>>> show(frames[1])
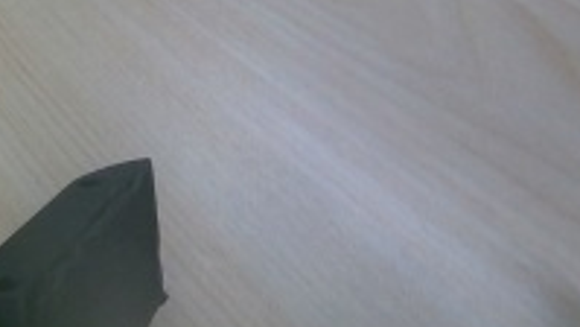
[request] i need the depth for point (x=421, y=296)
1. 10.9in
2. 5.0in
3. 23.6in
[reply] 2
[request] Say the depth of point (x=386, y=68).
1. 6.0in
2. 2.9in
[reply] 1
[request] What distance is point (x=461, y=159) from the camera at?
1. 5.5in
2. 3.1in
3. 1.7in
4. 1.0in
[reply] 1
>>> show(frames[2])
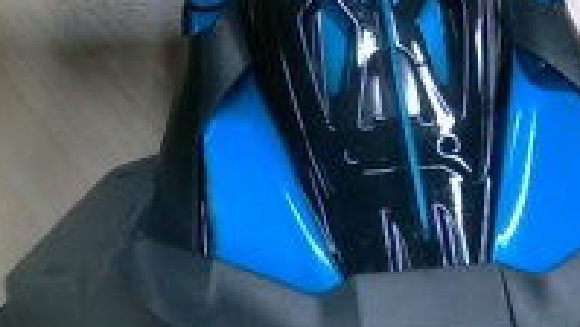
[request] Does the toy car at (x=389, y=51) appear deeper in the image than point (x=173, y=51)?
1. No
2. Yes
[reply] 1
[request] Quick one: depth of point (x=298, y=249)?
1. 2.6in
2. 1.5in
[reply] 1
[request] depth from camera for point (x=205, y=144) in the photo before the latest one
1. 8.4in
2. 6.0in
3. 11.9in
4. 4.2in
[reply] 2
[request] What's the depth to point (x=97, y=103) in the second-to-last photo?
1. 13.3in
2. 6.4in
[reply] 2
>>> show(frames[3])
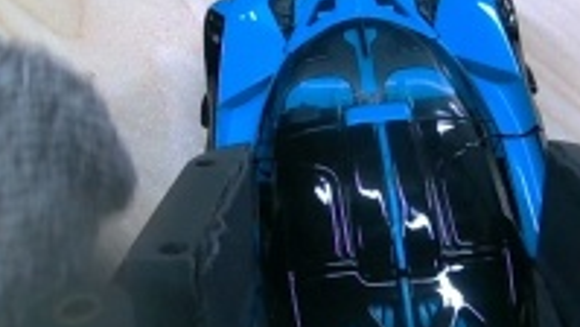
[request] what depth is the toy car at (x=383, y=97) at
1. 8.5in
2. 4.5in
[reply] 2
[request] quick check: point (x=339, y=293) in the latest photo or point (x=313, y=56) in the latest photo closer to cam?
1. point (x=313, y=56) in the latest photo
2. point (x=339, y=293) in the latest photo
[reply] 2
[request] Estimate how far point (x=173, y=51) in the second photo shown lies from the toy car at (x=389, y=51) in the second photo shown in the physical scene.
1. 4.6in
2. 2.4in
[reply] 2
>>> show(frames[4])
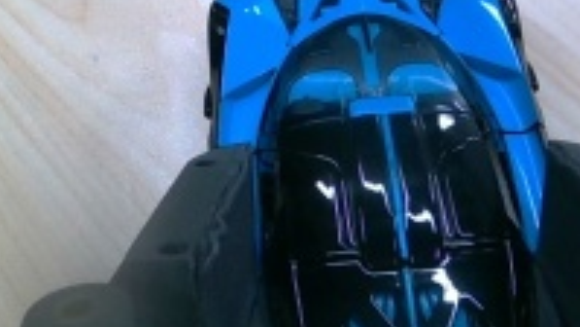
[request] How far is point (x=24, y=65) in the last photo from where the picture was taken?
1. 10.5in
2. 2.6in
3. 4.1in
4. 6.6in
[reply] 4
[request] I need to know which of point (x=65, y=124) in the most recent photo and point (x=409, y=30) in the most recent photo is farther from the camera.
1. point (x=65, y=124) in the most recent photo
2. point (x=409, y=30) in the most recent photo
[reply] 1
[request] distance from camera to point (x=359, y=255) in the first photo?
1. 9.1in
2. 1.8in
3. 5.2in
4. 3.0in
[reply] 3
